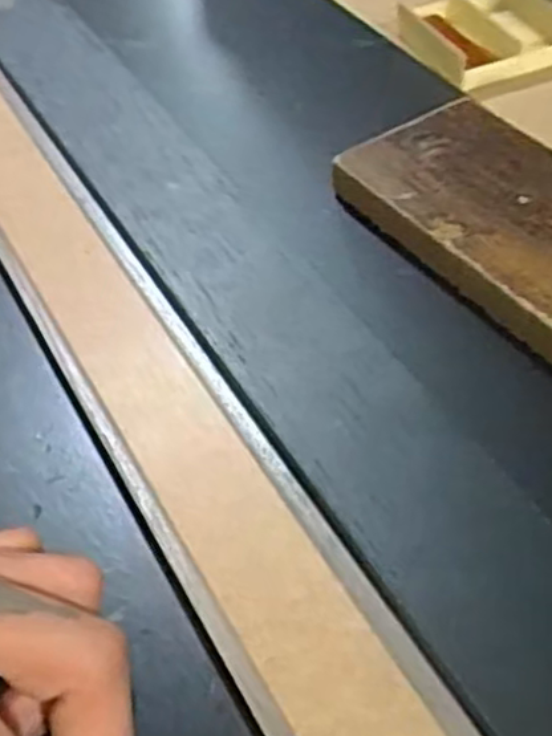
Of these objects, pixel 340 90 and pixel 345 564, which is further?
pixel 340 90

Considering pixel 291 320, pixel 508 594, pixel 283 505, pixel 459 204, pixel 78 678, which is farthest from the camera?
pixel 459 204

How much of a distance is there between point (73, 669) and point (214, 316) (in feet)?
0.461

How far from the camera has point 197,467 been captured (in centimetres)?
27.3

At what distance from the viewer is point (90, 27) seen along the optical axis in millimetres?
465

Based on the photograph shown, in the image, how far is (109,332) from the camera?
31.3 cm

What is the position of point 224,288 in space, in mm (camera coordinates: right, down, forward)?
(-18, -28, 319)

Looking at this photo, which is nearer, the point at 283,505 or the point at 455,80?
the point at 283,505

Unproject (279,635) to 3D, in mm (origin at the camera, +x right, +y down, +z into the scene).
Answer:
(1, 71, 232)

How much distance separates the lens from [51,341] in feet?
1.036

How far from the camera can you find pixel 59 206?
369mm

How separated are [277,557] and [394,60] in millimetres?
293

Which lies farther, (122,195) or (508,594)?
(122,195)

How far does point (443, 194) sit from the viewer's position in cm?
34.4

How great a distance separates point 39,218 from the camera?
14.34 inches

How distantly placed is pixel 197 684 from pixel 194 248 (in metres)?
0.164

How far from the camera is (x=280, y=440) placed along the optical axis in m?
0.271

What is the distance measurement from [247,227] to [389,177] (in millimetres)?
62

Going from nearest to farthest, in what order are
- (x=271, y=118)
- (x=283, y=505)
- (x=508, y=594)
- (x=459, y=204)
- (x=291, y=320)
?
1. (x=508, y=594)
2. (x=283, y=505)
3. (x=291, y=320)
4. (x=459, y=204)
5. (x=271, y=118)

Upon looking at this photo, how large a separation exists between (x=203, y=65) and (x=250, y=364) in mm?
227

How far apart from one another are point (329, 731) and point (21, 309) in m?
0.194

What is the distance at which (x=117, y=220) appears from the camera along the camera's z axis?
35.0 cm

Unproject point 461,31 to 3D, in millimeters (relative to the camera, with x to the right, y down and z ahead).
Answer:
(94, -171, 446)
